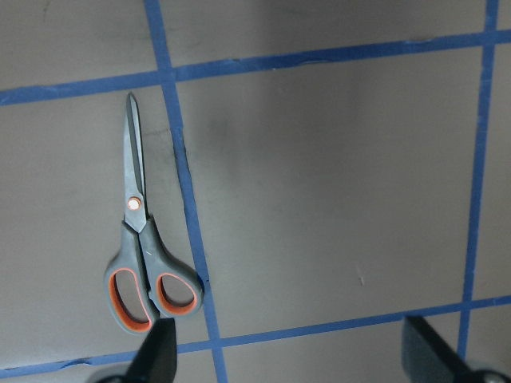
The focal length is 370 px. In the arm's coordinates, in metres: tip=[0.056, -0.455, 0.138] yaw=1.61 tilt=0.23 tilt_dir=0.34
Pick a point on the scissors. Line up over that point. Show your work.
Scissors: pixel (142, 255)
Spot straight below the gripper: (259, 204)
Offset right in the picture ≈ -0.098 m
Offset up in the picture ≈ -0.041 m
Picture right, in the arm's axes = (cos(yaw), sin(yaw)) = (cos(1.61), sin(1.61)) = (-0.039, 0.999)
Picture up, in the arm's axes = (-sin(yaw), cos(yaw)) = (-0.999, -0.039)
Move = offset right · picture right + offset up · picture up = -0.098 · (-0.039, 0.999) + (-0.041) · (-0.999, -0.039) = (0.045, -0.096) m
Target = tip + move = (0.056, -0.455) + (0.045, -0.096) = (0.101, -0.551) m
Length of the move = √(0.045² + (-0.096)²) = 0.106 m
Lined up before the move (within 0.02 m)? 0.106 ≥ 0.02, so no
